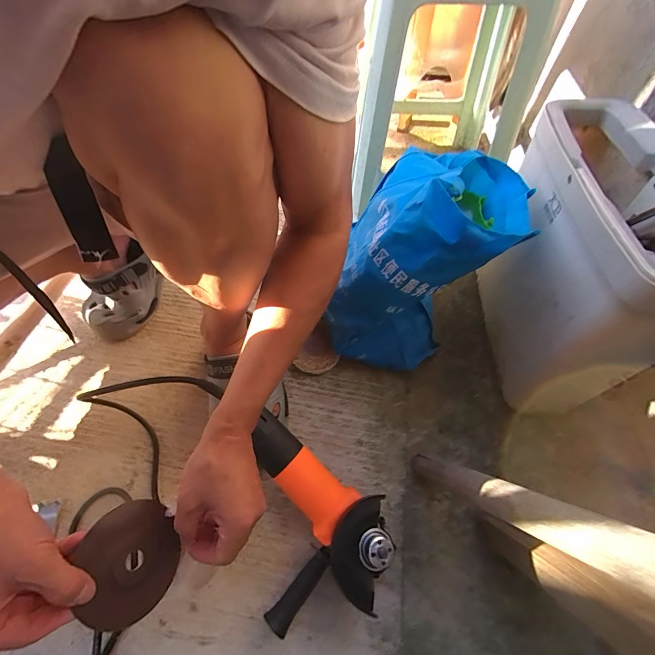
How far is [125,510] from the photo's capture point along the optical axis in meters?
0.32

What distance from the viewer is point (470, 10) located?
665mm

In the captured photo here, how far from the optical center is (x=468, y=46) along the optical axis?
70.5 centimetres

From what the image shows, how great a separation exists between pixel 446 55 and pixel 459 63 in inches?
1.36

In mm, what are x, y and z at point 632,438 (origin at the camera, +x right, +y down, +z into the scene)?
(406, 148, 448)

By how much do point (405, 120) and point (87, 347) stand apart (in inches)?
33.25

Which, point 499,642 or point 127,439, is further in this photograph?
point 127,439

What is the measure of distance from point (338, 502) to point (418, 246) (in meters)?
0.30

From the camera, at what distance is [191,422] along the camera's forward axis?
517mm

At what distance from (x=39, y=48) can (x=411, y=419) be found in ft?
1.71

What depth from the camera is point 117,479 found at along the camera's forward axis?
471 mm

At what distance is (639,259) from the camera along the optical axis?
28.8 centimetres

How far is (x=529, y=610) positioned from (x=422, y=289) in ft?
1.30

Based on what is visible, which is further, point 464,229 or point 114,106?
point 464,229

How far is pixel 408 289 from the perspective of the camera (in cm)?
38.1

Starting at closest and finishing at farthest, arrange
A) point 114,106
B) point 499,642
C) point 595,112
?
point 114,106 → point 499,642 → point 595,112

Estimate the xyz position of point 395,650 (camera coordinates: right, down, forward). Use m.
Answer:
(0.077, 0.362, 0.378)

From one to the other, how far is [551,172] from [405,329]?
272 mm

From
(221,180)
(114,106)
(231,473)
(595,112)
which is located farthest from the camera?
(595,112)

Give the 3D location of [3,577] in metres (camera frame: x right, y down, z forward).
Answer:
(-0.220, 0.170, 0.229)

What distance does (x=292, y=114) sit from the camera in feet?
0.65

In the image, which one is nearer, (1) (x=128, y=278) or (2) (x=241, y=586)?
(2) (x=241, y=586)

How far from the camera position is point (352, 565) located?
1.220 feet
